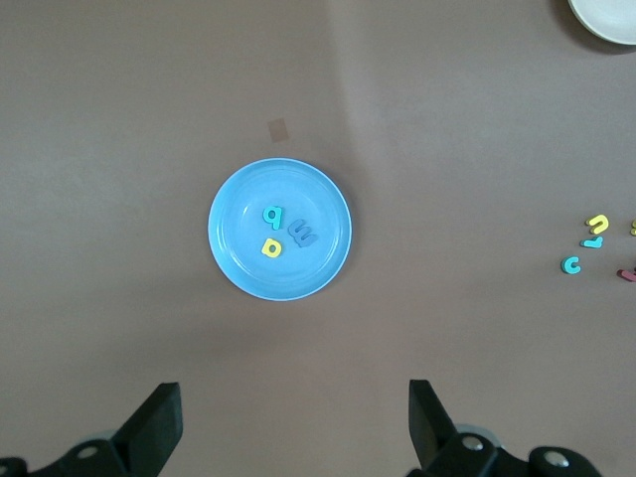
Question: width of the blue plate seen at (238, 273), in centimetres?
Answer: 19.8 cm

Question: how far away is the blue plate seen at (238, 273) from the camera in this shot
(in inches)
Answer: 21.5 in

